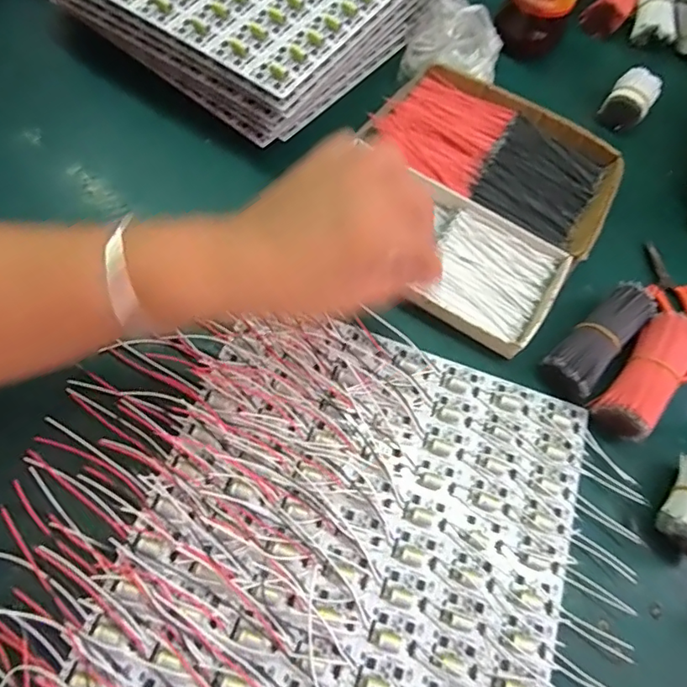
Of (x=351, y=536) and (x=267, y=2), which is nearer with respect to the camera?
(x=351, y=536)

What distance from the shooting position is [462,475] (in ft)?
1.055

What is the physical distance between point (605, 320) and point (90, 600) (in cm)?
35.3

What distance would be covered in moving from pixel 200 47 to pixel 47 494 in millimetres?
313

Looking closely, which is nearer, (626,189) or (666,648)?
(666,648)

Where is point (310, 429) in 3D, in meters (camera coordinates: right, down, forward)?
(-0.021, 0.054, 0.325)

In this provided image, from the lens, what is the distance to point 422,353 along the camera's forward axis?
35.5 centimetres

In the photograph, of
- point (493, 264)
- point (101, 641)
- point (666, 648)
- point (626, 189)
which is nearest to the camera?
point (101, 641)

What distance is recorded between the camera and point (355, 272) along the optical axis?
0.836ft

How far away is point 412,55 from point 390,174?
24.5 cm

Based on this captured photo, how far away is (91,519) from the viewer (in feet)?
0.975

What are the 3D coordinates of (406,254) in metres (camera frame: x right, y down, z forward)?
(0.032, -0.046, 0.265)

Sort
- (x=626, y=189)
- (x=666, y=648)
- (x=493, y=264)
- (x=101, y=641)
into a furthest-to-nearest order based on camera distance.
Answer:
(x=626, y=189) > (x=493, y=264) > (x=666, y=648) > (x=101, y=641)

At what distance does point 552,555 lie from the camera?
305 mm

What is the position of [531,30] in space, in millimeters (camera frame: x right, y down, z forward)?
(168, -279, 463)

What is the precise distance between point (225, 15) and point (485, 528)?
0.397 m

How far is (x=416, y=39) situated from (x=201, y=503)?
1.332ft

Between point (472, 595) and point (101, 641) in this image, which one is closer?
point (101, 641)

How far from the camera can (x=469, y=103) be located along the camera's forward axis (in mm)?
431

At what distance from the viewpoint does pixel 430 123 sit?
42.3 cm

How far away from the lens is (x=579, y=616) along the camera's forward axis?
0.297 meters

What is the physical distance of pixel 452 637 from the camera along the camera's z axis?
0.934ft

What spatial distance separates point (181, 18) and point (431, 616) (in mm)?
429
